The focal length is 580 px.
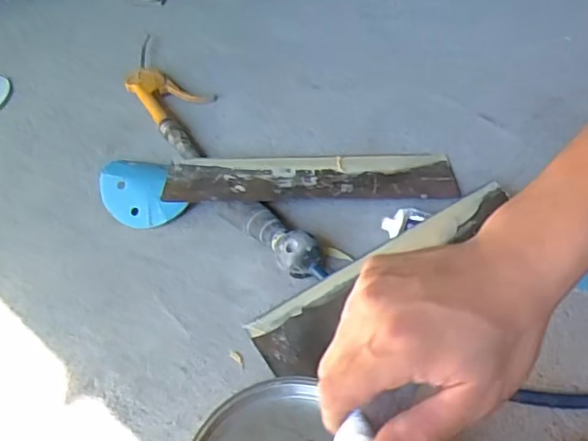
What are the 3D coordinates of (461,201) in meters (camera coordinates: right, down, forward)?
(0.179, -0.020, 0.618)

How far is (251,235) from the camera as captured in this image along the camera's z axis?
62.2cm

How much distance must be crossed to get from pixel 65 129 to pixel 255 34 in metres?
0.316

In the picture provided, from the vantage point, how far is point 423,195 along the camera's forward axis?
2.118 ft

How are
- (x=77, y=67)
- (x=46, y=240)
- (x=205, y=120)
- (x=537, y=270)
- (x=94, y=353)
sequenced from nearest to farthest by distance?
(x=537, y=270)
(x=94, y=353)
(x=46, y=240)
(x=205, y=120)
(x=77, y=67)

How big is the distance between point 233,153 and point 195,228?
5.73 inches

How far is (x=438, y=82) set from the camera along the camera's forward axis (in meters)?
0.792

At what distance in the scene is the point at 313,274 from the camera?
22.89 inches

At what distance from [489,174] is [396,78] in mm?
206

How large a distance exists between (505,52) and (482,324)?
2.158 ft

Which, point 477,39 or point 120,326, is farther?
point 477,39

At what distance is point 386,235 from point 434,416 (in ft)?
1.161

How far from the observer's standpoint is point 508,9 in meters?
0.911

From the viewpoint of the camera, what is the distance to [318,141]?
73.2 cm

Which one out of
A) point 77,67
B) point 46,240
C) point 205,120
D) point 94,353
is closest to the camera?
point 94,353

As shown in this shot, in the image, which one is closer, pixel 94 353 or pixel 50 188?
pixel 94 353

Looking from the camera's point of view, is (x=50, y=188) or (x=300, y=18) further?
(x=300, y=18)

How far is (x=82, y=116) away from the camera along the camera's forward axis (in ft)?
2.633

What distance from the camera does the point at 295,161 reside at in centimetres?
69.7

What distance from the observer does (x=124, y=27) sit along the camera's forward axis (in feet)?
2.966

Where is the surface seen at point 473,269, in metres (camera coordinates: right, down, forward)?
(0.091, 0.025, 0.293)

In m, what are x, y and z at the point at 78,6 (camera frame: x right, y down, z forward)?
(-0.368, -0.365, 0.986)

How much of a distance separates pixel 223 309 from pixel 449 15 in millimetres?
612
